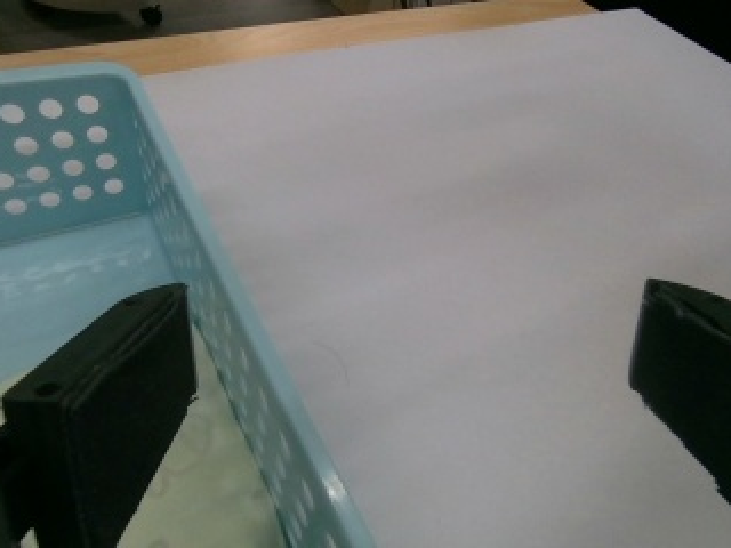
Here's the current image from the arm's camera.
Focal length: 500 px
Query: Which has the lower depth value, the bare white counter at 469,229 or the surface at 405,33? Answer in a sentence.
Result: Checking the bare white counter at 469,229 against the surface at 405,33, the one with less depth is the bare white counter at 469,229.
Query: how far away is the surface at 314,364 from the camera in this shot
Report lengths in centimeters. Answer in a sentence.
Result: The distance between the lens and the surface at 314,364 is 23.4 centimeters.
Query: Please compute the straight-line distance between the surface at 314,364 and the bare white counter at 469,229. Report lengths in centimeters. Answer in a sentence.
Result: As the crow flies, the surface at 314,364 to the bare white counter at 469,229 is 13.5 centimeters.
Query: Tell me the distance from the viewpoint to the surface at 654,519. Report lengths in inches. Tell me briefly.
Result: The depth of the surface at 654,519 is 8.3 inches.
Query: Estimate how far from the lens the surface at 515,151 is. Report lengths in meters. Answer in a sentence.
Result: From where the picture was taken, the surface at 515,151 is about 0.369 meters away.
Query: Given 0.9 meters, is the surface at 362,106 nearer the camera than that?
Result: Yes.
